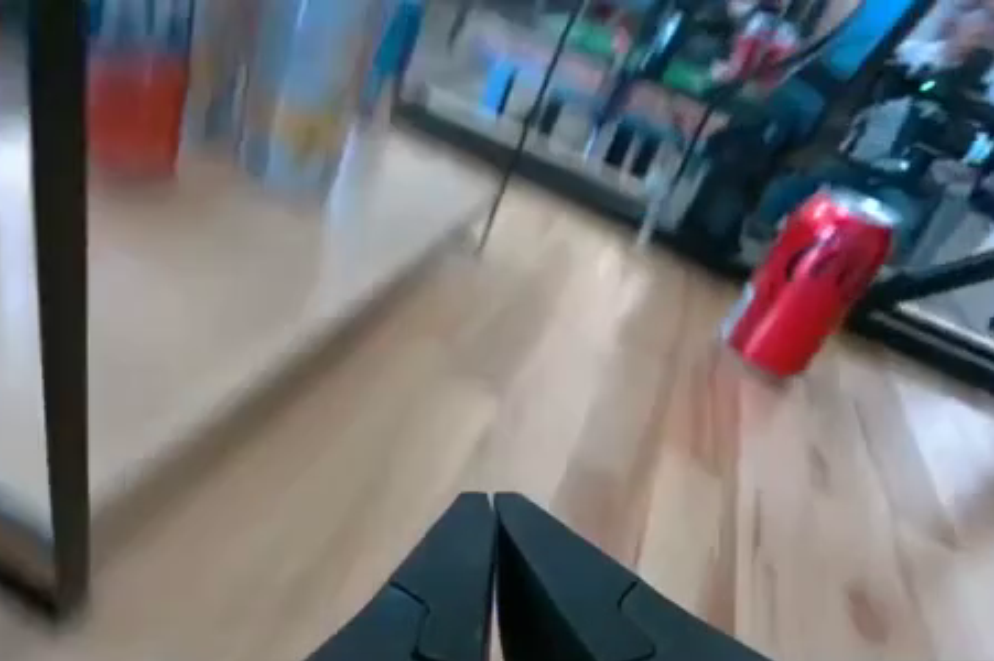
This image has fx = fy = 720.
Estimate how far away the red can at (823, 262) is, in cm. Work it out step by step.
True size ~ 12.8 cm
Opposite edges: (760, 367), (863, 197)
Size in pixels = sqrt((863 - 760)**2 + (367 - 197)**2) = 199 px
Distance from the camera = focal length * true size / size in pixels = 720 * 12.8 / 199 = 46.3 cm
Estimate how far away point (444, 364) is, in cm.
38.6
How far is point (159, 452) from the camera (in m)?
0.209
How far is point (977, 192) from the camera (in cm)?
49.1
